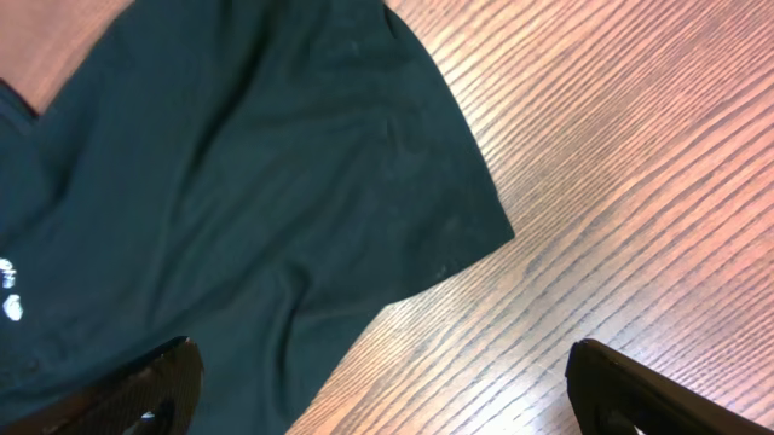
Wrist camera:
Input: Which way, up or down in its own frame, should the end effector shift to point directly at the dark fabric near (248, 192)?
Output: down
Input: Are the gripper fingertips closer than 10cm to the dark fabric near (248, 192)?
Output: no
